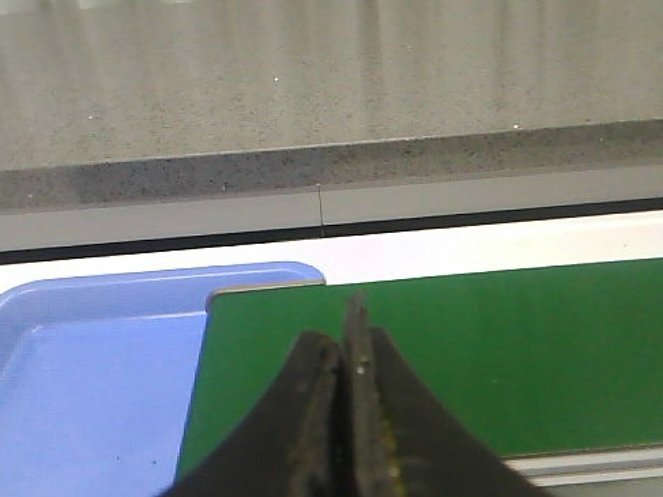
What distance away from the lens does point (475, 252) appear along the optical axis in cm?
58.4

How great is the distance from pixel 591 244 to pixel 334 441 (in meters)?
0.533

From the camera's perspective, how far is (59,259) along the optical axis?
0.629m

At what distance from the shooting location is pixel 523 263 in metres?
0.565

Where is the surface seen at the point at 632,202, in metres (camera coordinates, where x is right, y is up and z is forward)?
(0.279, 0.043, 0.618)

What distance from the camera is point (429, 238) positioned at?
60.9 centimetres

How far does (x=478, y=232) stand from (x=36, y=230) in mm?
404

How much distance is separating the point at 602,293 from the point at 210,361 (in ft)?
0.797

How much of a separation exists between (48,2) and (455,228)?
858mm

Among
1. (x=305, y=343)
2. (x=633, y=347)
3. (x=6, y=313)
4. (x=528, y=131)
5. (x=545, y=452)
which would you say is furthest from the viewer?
(x=528, y=131)

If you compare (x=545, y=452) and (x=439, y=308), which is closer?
(x=545, y=452)

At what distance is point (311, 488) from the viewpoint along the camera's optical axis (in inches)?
2.93

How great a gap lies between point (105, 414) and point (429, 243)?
304 millimetres

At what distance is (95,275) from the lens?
54.2 cm

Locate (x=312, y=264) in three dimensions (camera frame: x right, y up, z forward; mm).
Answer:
(-17, -14, 587)

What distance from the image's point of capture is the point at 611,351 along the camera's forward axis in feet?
1.221

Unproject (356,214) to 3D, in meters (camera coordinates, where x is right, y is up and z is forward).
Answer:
(0.023, 0.032, 0.618)

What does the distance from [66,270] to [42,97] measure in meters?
0.243

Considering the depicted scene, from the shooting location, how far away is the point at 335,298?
17.14 inches

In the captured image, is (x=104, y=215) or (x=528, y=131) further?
(x=104, y=215)

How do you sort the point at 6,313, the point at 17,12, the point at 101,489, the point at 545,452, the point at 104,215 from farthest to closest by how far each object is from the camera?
the point at 17,12 > the point at 104,215 > the point at 6,313 > the point at 101,489 > the point at 545,452

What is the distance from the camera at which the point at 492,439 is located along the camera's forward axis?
1.081 ft

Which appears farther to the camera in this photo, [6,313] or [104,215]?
[104,215]
